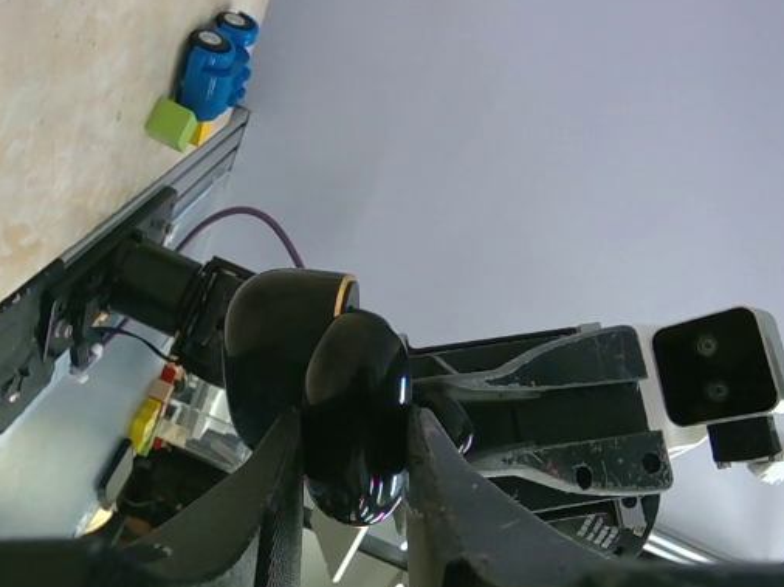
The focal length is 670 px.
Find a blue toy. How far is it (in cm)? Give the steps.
Pixel: (213, 82)
Edges: (204, 121), (230, 12)
Size in pixels = sqrt((230 - 204)^2 + (121 - 12)^2) = 112 px
True size ≈ 8.7 cm
Depth = focal length * true size / size in pixels = 670 * 8.7 / 112 = 52.0 cm
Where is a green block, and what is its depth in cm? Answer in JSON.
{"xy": [171, 124], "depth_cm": 47.0}
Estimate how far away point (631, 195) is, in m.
0.721
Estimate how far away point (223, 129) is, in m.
0.694
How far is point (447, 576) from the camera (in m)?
0.078
